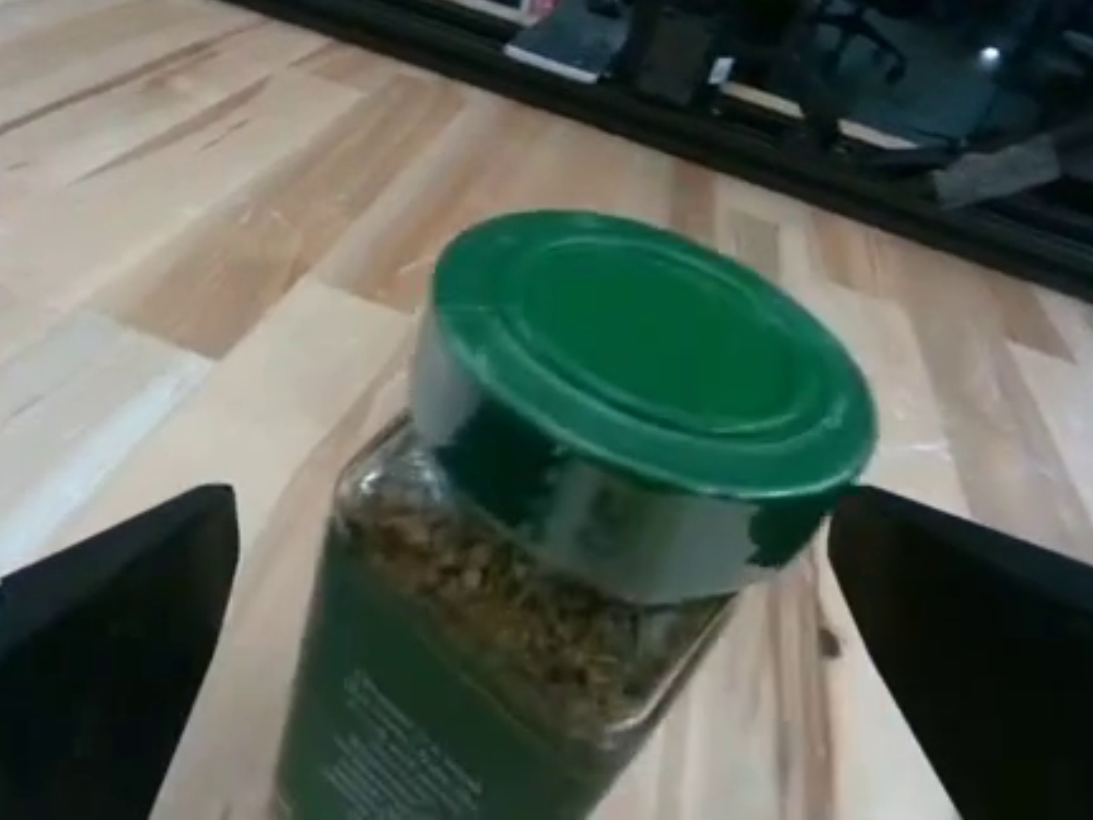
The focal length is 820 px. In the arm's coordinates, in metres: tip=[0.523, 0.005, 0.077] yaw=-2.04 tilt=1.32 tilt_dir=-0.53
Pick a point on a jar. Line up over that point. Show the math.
Jar: pixel (611, 466)
Spot straight below the gripper: (396, 807)
Error right in the image: about -0.003 m
Error up in the image: about -0.026 m (as if seen from straight overhead; perspective puts the point's pixel above the landing spot)
Image right, in the arm's axes = (cos(yaw), sin(yaw)) = (cos(-2.04), sin(-2.04)) = (-0.452, -0.892)
Image up, in the arm's axes = (-sin(yaw), cos(yaw)) = (0.892, -0.452)
Move = error right * image right + error up * image up = -0.003 * (-0.452, -0.892) + (-0.026) * (0.892, -0.452) = (-0.022, 0.014) m
New position = tip + move = (0.523, 0.005) + (-0.022, 0.014) = (0.501, 0.019) m
Length of the move = sqrt((-0.022)^2 + 0.014^2) = 0.026 m
Already lined up (within 0.02 m)? 0.026 >= 0.02, so no
